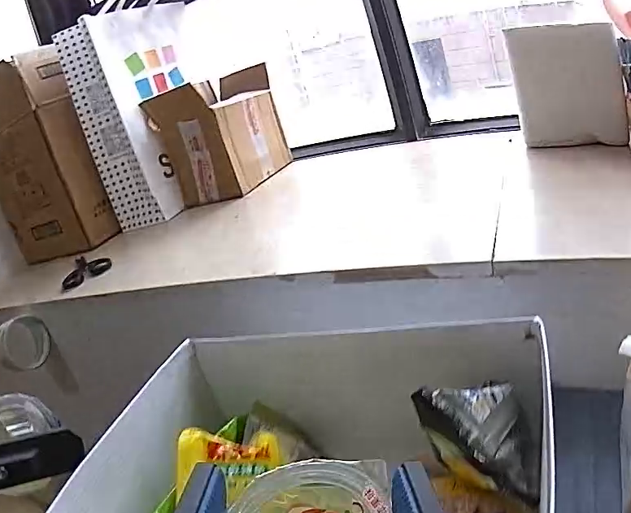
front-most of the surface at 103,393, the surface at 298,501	surface at 298,501
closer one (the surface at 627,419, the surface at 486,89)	surface at 627,419
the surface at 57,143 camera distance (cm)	77
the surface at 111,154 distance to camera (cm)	82
